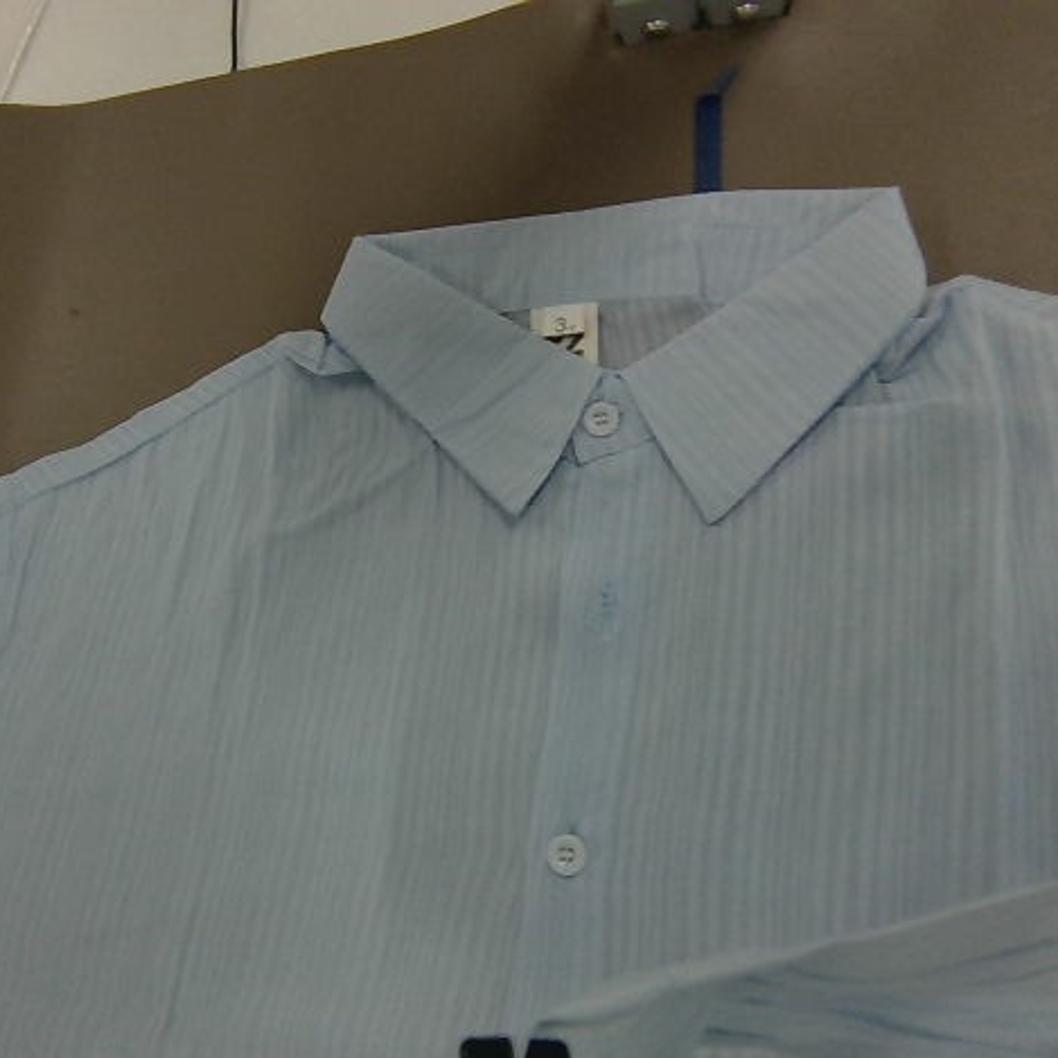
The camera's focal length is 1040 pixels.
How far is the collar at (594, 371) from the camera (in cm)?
35.6
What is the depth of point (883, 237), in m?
0.343
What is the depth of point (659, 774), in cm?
32.2
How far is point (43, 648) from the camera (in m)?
0.417
